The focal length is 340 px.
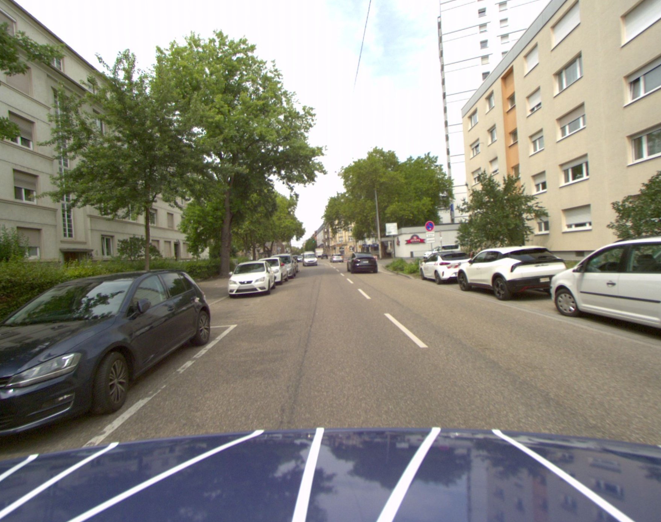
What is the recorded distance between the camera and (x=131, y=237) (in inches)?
1092

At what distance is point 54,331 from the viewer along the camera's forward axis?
3917 millimetres

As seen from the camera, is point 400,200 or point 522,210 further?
point 400,200

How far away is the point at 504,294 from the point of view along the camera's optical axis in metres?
10.1

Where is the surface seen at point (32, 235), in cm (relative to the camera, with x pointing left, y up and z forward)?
(1636, 141, 1831)

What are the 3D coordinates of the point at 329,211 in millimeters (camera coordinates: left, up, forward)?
(286, 9328, 64416)

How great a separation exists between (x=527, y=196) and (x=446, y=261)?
35.9 feet

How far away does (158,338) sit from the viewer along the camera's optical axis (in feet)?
15.0

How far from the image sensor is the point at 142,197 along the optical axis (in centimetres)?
1267

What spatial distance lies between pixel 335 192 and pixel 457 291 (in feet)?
182

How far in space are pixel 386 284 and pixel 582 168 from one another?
51.7ft

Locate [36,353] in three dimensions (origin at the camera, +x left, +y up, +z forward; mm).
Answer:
(2861, -901, 3262)

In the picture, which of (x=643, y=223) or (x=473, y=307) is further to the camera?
(x=643, y=223)

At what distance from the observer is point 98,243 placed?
23525 millimetres

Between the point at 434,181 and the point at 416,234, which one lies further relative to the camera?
the point at 434,181

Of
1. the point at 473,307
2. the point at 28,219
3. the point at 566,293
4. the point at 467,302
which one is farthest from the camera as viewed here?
the point at 28,219

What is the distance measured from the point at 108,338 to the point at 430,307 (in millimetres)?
7549

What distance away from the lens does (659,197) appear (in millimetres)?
12483

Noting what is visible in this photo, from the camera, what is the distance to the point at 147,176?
1298cm

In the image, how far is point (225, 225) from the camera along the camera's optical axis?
25364 millimetres

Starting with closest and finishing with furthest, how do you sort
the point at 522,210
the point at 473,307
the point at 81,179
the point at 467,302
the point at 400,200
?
the point at 473,307, the point at 467,302, the point at 81,179, the point at 522,210, the point at 400,200

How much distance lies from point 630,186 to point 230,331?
62.3ft

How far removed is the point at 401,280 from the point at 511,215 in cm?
845
